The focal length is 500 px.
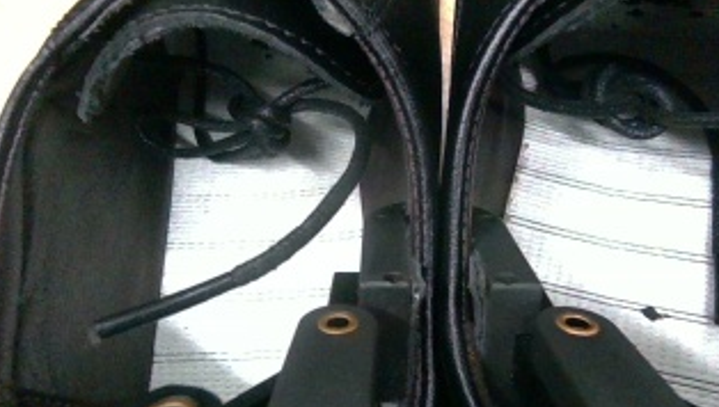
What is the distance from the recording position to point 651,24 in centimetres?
16.7

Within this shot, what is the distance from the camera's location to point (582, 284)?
15.6 cm

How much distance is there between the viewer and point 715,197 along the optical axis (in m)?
0.16

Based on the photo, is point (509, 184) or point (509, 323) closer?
point (509, 323)

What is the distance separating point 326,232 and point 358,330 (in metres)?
0.10

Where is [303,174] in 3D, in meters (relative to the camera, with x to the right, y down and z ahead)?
(-0.020, -0.010, 0.181)

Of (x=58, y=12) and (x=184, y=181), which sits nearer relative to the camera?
(x=184, y=181)

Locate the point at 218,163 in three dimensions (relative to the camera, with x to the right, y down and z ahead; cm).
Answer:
(-5.1, -1.4, 18.5)

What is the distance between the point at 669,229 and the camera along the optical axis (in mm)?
159

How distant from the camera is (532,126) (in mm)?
174

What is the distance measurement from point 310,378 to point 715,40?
0.18m

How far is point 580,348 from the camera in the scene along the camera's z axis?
62 mm

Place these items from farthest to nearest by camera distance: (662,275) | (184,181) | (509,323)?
(184,181) → (662,275) → (509,323)

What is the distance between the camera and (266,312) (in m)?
0.17

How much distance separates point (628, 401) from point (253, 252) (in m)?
0.14

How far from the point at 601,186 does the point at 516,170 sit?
29mm

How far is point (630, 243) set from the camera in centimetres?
15.9

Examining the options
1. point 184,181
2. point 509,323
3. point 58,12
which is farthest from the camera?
point 58,12

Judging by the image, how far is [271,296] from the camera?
167mm

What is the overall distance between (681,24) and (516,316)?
146 mm

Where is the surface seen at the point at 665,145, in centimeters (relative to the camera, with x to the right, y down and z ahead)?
(10.5, -2.0, 16.7)

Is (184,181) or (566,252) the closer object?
(566,252)

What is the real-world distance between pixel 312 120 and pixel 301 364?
0.13m
